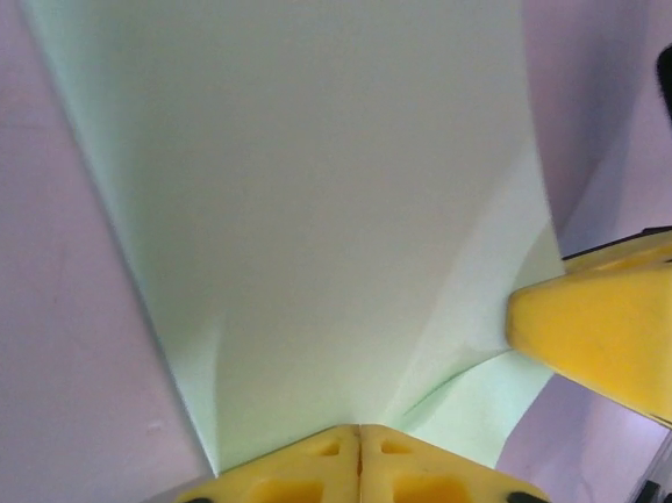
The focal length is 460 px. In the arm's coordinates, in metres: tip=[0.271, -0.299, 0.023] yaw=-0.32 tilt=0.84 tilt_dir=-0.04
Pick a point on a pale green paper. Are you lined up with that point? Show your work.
Pale green paper: pixel (314, 167)
Spot straight below the gripper: (340, 437)
Error right in the image ≈ -0.006 m
Error up in the image ≈ 0.056 m
Image right, in the arm's axes = (cos(yaw), sin(yaw)) = (cos(-0.32), sin(-0.32)) = (0.949, -0.315)
Image up, in the arm's axes = (-sin(yaw), cos(yaw)) = (0.315, 0.949)
Move = error right × image right + error up × image up = -0.006 × (0.949, -0.315) + 0.056 × (0.315, 0.949) = (0.012, 0.055) m
New position = tip + move = (0.271, -0.299) + (0.012, 0.055) = (0.283, -0.244) m
Distance to move = √(0.012² + 0.055²) = 0.056 m
Lined up (within 0.02 m)? 0.056 ≥ 0.02, so no
